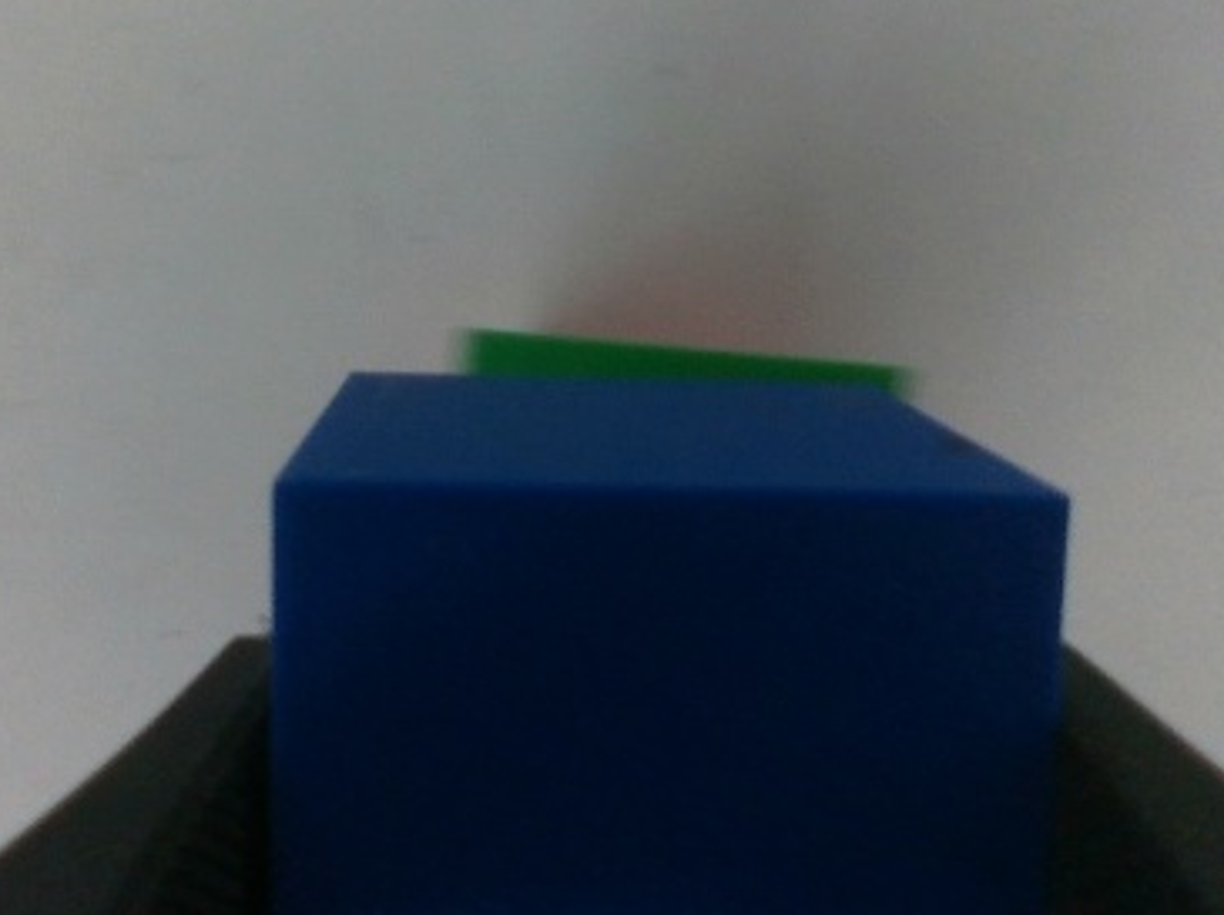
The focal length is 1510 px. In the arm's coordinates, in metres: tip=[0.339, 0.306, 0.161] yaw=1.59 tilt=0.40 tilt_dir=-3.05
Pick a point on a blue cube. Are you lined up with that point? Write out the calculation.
Blue cube: at (665, 672)
Spot straight below the gripper: (631, 766)
Gap right in the image ≈ 0.003 m
Gap up in the image ≈ 0.008 m
Image right, in the arm's axes = (cos(yaw), sin(yaw)) = (cos(1.59), sin(1.59)) = (-0.019, 1.000)
Image up, in the arm's axes = (-sin(yaw), cos(yaw)) = (-1.000, -0.019)
Move = gap right × image right + gap up × image up = 0.003 × (-0.019, 1.000) + 0.008 × (-1.000, -0.019) = (-0.008, 0.003) m
New position = tip + move = (0.339, 0.306) + (-0.008, 0.003) = (0.331, 0.309) m
Distance to move = √((-0.008)² + 0.003²) = 0.009 m
Lined up (within 0.02 m)? 0.009 < 0.02, so yes
